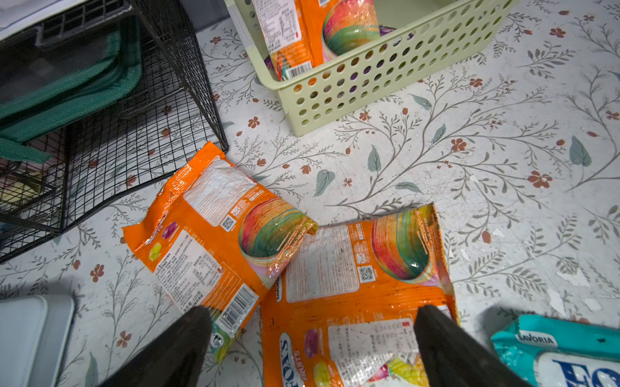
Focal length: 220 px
Question: How far forward of the tool tip is the teal bag at column 556, row 352, along the tool axis?
Answer: 23 mm.

Question: How far forward of the tool tip is the basket at column 450, row 30, along the tool axis?
Answer: 206 mm.

Question: How far forward of the tool tip is the orange candy bag at column 218, row 235, along the tool axis?
Answer: 100 mm.

Question: does the gripper need to shift right to line up with the teal bag at column 556, row 352
Answer yes or no.
Answer: Yes.

Question: What direction, left or right, puts the gripper in line with the basket at column 450, row 30?
Answer: Right.

Question: Which side of the fingers is the orange candy bag at column 218, row 235 on, and how far over?
Answer: Left: 84 mm.

